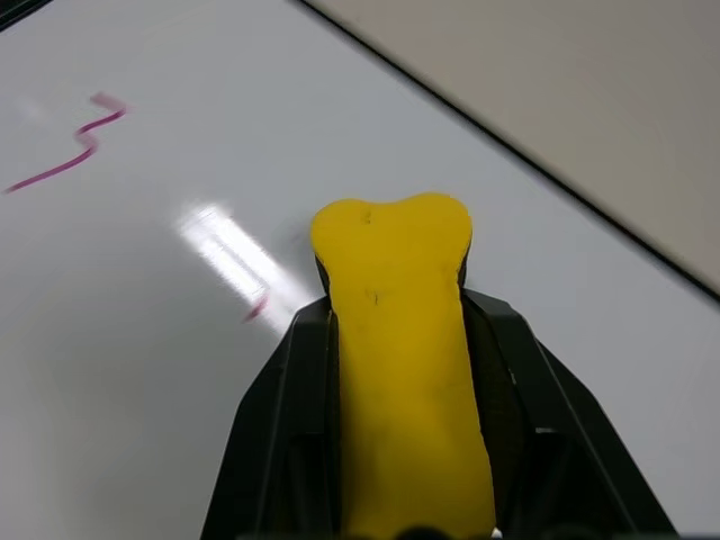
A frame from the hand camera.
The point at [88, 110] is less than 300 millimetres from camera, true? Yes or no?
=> yes
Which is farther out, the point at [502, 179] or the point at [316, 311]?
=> the point at [502, 179]
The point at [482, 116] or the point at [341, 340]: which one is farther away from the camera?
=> the point at [482, 116]
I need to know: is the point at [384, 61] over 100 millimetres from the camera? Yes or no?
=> yes
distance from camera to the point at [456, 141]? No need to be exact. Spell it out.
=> one hundred forty-three millimetres
